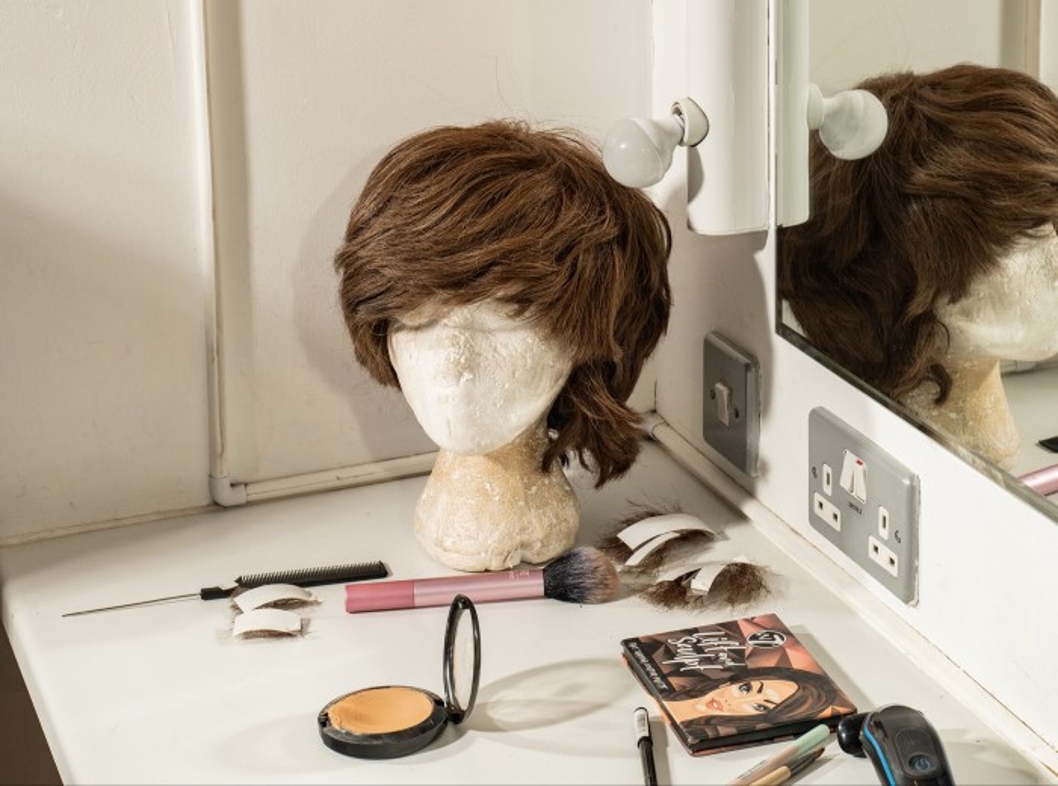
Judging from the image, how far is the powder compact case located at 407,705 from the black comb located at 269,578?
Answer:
0.7 feet.
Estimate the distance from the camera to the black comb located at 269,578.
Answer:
5.2 feet.
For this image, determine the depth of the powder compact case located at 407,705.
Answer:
4.7 feet.
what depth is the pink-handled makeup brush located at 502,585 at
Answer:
5.2 feet.
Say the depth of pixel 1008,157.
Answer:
4.6 feet.
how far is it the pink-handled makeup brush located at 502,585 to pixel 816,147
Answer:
1.2 feet.
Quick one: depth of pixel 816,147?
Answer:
5.1 feet.
